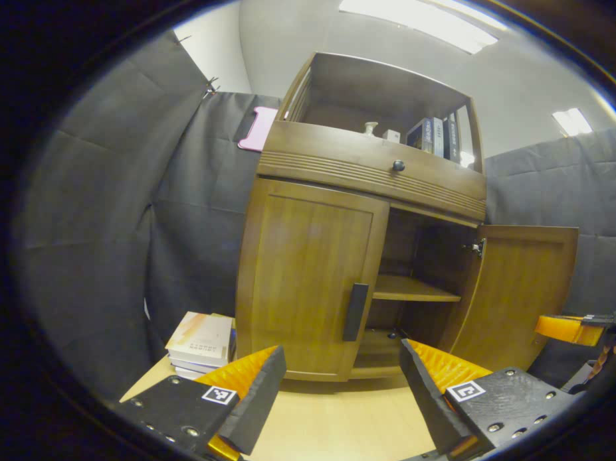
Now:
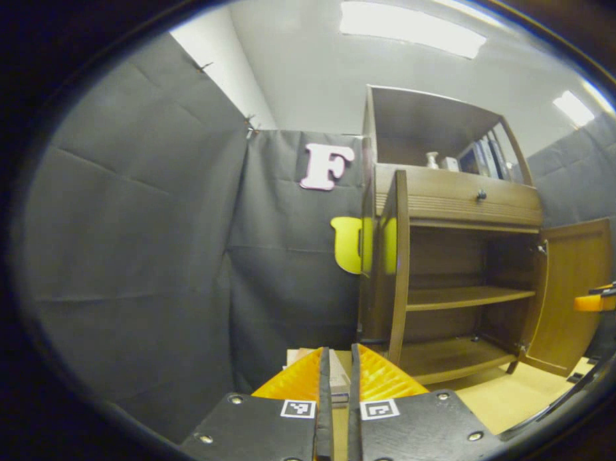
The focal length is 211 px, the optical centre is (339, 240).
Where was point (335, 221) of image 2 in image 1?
hidden
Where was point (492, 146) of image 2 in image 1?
[447, 126]
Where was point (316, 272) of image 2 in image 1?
[234, 234]
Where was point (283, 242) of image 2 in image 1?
[205, 201]
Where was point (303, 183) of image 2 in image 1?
[240, 143]
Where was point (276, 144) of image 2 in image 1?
[227, 105]
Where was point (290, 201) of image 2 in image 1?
[223, 159]
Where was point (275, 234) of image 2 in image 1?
[199, 193]
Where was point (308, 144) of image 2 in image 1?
[257, 107]
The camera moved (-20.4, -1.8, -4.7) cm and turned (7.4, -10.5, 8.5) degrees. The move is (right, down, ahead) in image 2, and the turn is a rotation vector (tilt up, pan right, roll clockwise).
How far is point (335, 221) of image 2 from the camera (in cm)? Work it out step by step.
Match in image 1: hidden, so can't triangulate
Depth by eye ≈ 103.3 cm
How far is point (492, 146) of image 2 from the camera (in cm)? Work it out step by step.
Match in image 1: (447, 126)
Lens distortion: too large to triangulate
Depth by eye ≈ 63.6 cm
